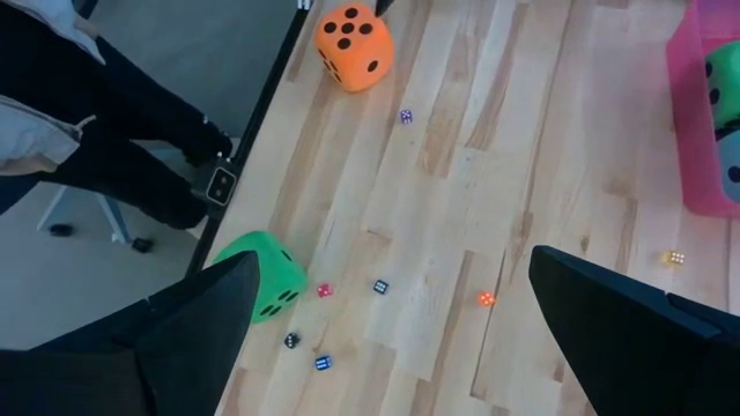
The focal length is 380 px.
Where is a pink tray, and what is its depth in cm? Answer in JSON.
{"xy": [710, 27], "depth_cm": 45.7}
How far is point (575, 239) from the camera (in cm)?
43.5
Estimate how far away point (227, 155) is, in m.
0.542
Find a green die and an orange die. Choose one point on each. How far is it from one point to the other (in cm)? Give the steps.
Green die: at (720, 81), depth ~ 39.2 cm
Orange die: at (353, 35), depth ~ 46.3 cm
Difference in the image plane ~ 39.6 cm
Depth difference = 46.3 - 39.2 = 7.1 cm
Straight-line distance = sqrt(difference in the image plane**2 + depth difference**2) = sqrt(39.6**2 + 7.1**2) = 40.2 cm
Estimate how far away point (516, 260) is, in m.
0.439
